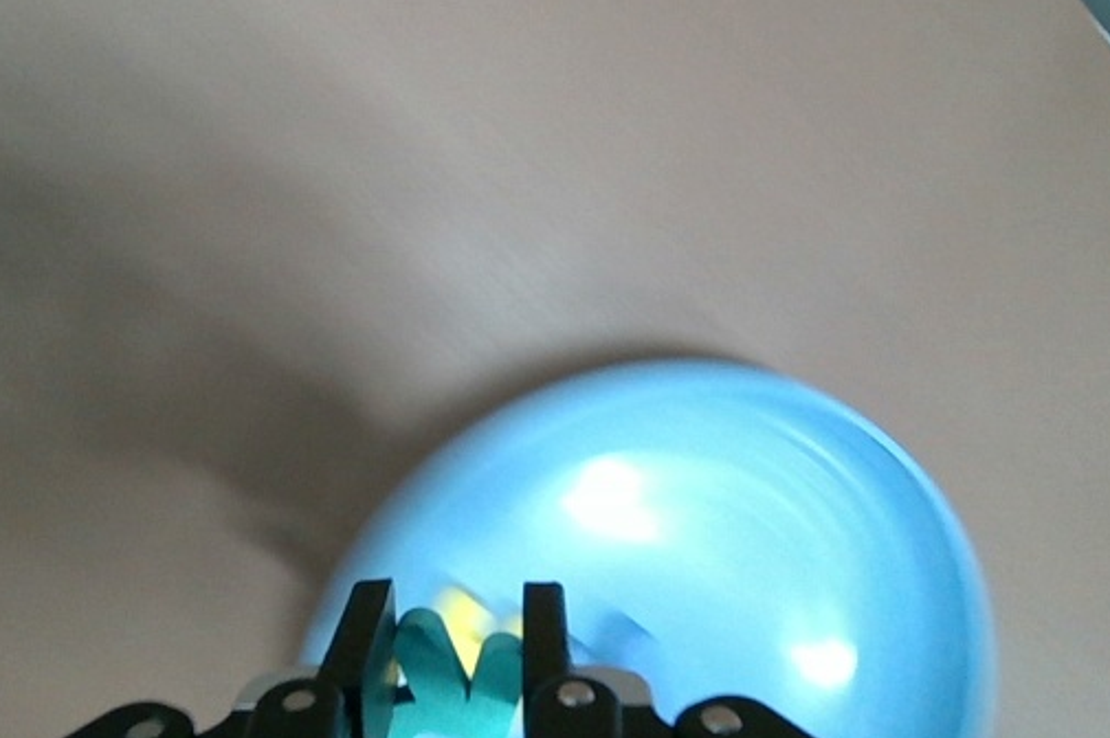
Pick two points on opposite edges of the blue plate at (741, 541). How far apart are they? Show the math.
Actual size ≈ 17.8 cm
Edges: (409, 481), (992, 632)
Apparent size = √((992 − 409)² + (632 − 481)²) = 602 px
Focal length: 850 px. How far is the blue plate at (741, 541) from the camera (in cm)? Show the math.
Depth = focal length × actual size ÷ apparent size = 850 × 17.8 ÷ 602 = 25.1 cm
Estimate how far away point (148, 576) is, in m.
0.219
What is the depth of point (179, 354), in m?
0.216
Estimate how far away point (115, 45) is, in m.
0.205
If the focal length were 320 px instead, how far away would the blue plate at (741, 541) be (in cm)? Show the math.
Depth = focal length × actual size ÷ apparent size = 320 × 17.8 ÷ 602 = 9.5 cm
